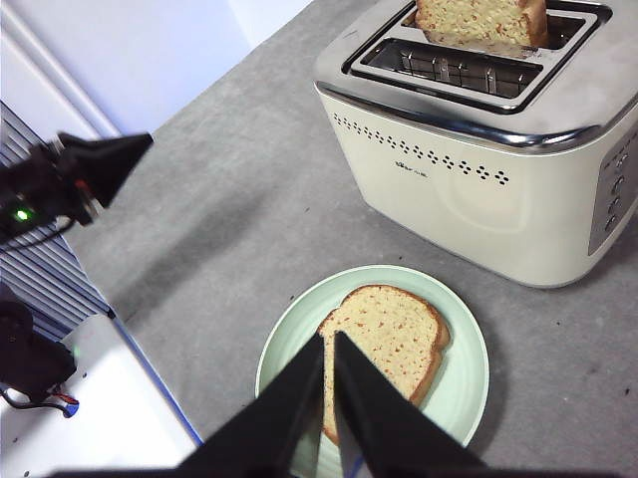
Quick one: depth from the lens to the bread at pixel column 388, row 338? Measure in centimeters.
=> 39.0
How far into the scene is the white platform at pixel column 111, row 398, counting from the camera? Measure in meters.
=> 0.477
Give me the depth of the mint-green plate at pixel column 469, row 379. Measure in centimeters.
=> 36.0
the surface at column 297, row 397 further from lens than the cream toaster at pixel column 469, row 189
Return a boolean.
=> false
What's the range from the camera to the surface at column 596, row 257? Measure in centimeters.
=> 35.7
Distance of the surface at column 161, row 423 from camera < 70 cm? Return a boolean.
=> true
